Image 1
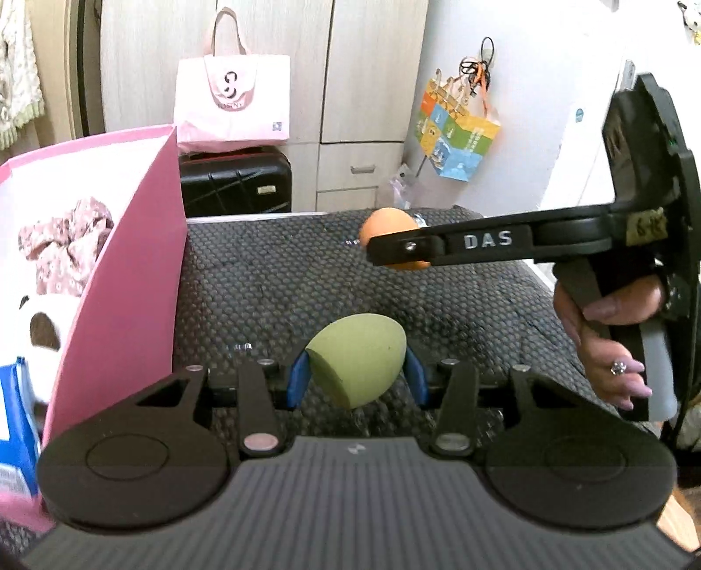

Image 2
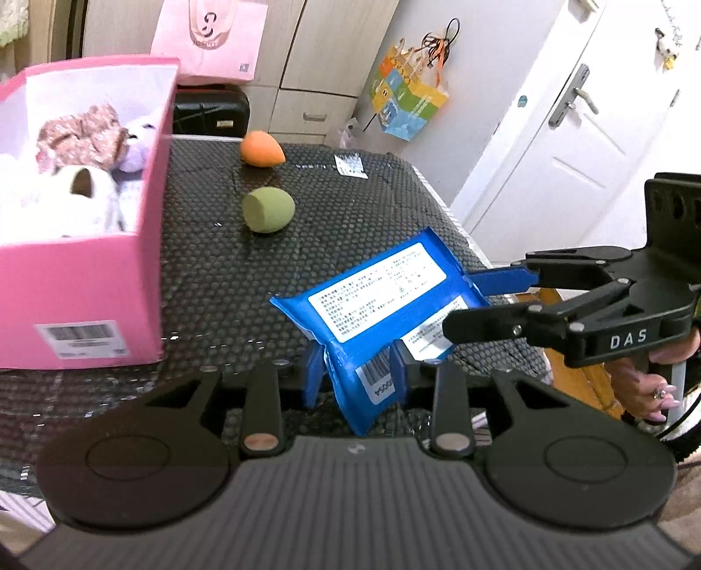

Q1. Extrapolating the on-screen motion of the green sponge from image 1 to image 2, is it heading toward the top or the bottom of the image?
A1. the top

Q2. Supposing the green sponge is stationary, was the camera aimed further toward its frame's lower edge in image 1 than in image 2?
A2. no

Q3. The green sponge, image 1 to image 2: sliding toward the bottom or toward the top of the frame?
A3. toward the top

